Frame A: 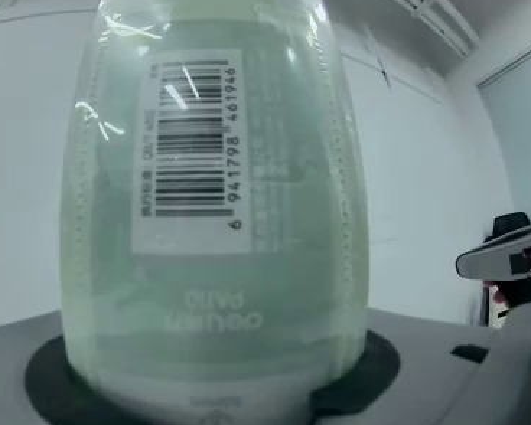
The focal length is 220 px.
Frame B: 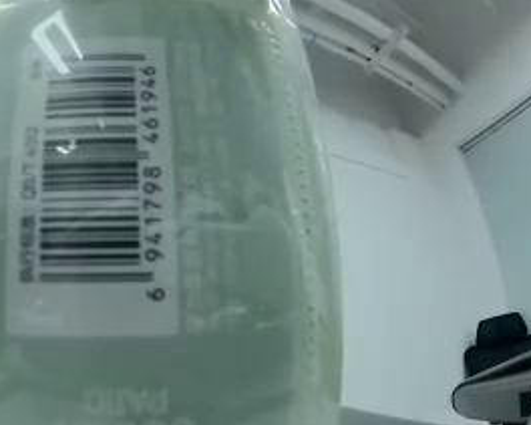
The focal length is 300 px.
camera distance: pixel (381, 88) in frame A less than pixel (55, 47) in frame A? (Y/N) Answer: N
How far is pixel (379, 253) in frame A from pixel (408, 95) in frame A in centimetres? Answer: 124.0
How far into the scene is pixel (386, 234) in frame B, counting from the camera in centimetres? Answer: 196.0
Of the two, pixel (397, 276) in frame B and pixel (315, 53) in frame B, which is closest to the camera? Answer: pixel (397, 276) in frame B
